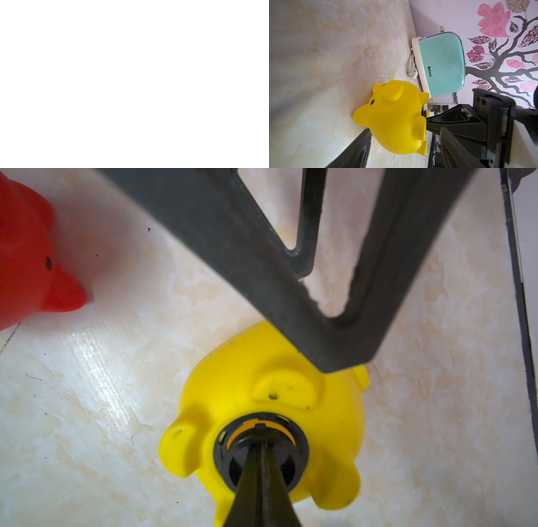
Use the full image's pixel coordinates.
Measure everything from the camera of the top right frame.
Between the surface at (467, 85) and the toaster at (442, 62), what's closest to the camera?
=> the toaster at (442, 62)
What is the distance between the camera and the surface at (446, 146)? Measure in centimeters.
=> 8 cm
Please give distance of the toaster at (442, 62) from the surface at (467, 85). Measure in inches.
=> 14 in
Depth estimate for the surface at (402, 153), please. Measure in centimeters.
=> 14 cm
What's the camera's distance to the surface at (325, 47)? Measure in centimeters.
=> 13 cm
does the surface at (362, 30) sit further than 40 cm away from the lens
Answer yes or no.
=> no
